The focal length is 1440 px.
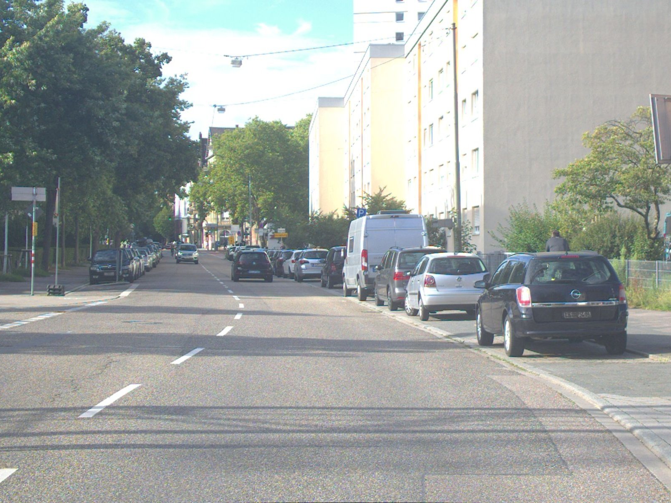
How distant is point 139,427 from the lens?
11.8 m

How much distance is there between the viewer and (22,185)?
164ft

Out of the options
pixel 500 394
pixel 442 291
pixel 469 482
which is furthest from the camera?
pixel 442 291

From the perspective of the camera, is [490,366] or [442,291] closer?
[490,366]

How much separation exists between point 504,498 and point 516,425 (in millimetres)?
3884

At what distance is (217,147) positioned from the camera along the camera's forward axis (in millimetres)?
73702

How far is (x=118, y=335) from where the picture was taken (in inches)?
945

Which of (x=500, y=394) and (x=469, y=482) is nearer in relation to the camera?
(x=469, y=482)

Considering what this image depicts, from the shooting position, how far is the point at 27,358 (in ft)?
63.2

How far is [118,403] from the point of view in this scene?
13744mm

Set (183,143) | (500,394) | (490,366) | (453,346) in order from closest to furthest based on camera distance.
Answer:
(500,394) → (490,366) → (453,346) → (183,143)

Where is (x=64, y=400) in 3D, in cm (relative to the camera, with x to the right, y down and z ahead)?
(-263, 144, 1395)

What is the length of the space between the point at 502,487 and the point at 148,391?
261 inches

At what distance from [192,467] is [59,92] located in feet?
130

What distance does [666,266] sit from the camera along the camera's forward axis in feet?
108

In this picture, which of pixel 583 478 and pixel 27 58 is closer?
pixel 583 478

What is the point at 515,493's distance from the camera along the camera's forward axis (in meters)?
8.64

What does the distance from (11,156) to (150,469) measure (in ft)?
122

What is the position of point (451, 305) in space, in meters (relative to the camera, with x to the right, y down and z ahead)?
(2.49, 1.16, 30.94)

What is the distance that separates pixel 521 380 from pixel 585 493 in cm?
816

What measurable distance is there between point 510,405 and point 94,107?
3632 centimetres

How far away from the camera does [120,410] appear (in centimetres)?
1306

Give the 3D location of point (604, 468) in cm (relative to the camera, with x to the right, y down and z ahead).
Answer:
(183, 146, 973)
